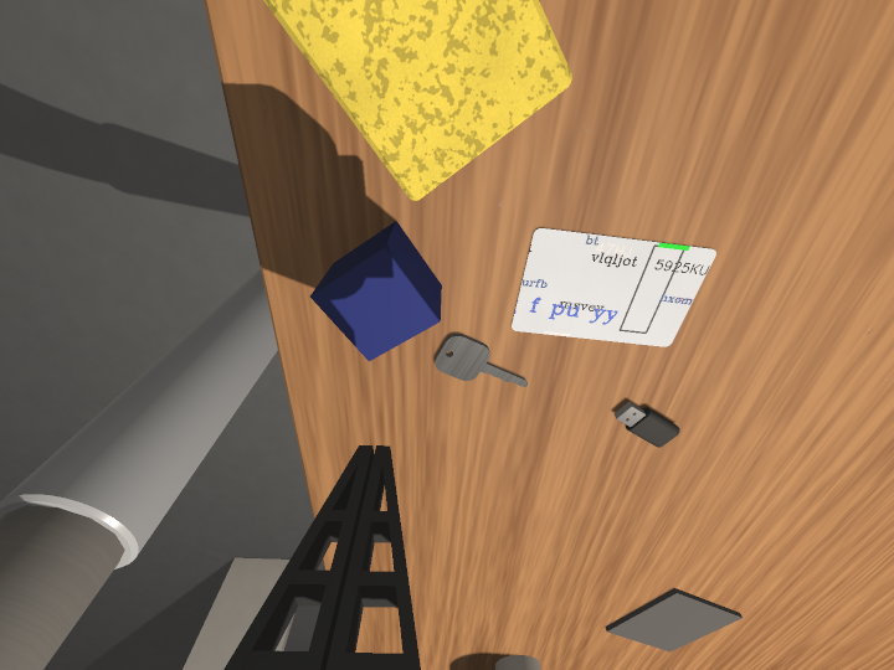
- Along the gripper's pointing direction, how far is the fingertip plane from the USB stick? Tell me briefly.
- 7.8 centimetres forward.
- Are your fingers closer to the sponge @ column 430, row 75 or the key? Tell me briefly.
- The answer is the key.
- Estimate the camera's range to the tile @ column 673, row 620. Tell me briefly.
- About 35.9 centimetres from the camera.
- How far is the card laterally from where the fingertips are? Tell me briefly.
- I'd say 10.1 centimetres to the right.
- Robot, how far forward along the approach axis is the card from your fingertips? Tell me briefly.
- About 8.4 centimetres along the axis.
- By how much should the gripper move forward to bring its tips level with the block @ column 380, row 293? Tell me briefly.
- I'd say 4.7 centimetres.
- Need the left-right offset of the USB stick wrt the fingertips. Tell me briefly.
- Just about 13.9 centimetres to the right.
